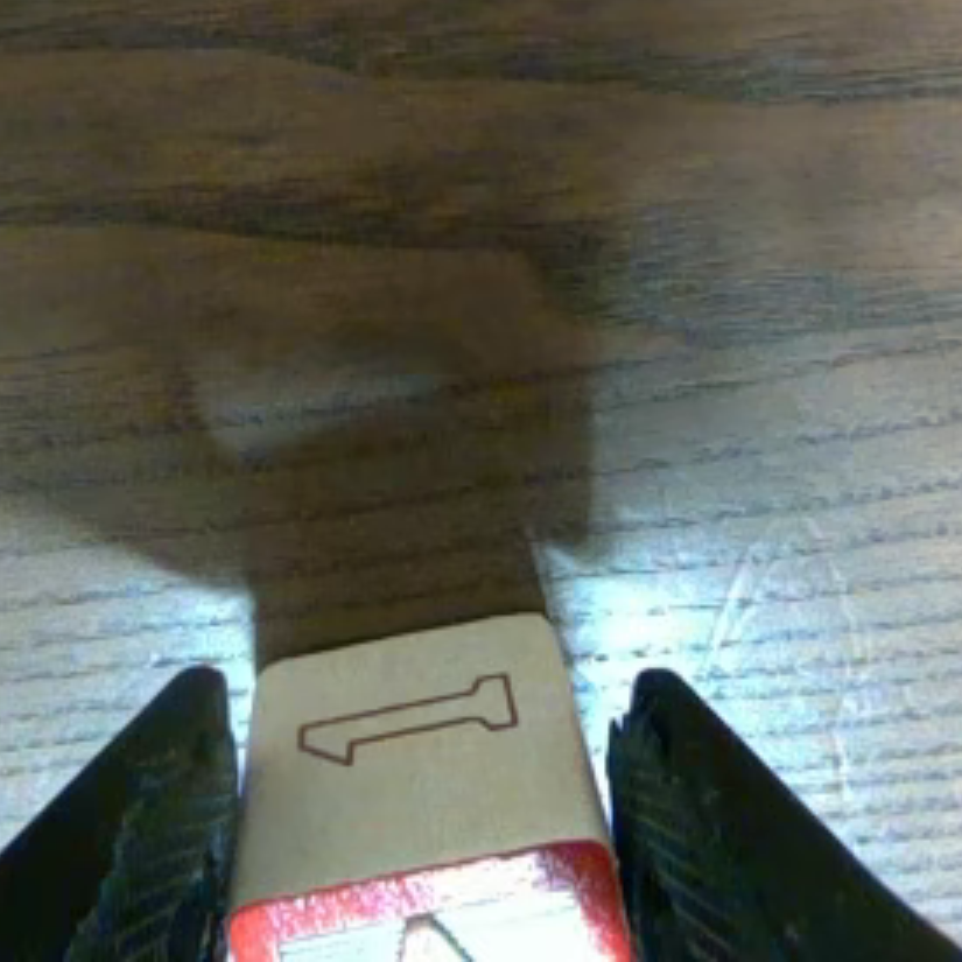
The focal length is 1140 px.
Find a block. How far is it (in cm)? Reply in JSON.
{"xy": [425, 851], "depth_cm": 8.2}
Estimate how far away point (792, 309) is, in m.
0.10
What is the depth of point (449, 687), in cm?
9.9
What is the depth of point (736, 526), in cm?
10.9
